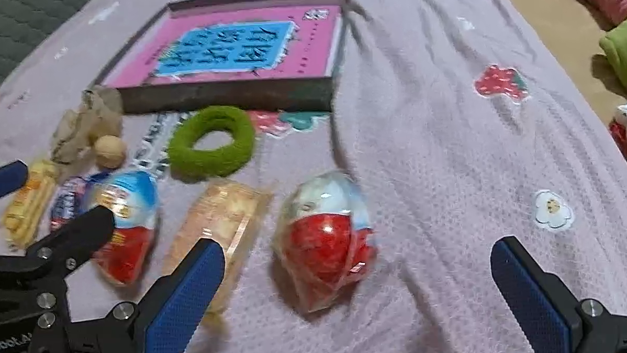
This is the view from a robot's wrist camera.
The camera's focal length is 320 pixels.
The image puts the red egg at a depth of 145 mm.
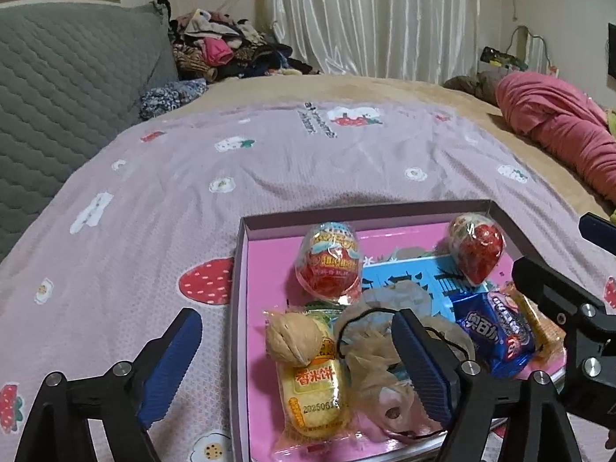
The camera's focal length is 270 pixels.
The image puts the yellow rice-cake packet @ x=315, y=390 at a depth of 143 mm.
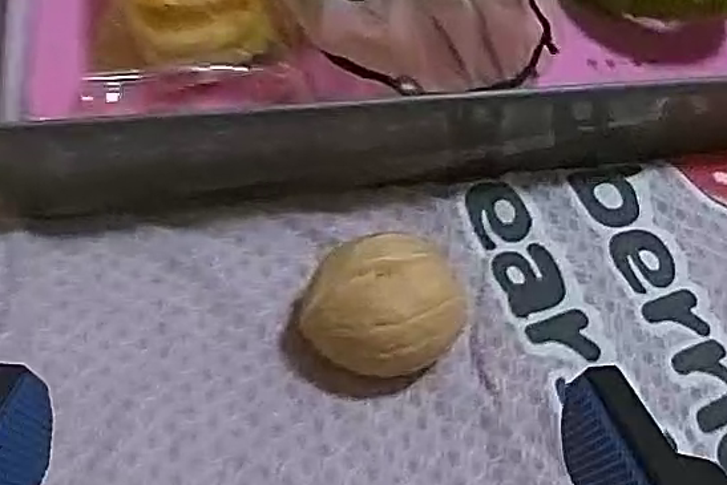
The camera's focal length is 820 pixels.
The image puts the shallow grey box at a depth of 197 mm.
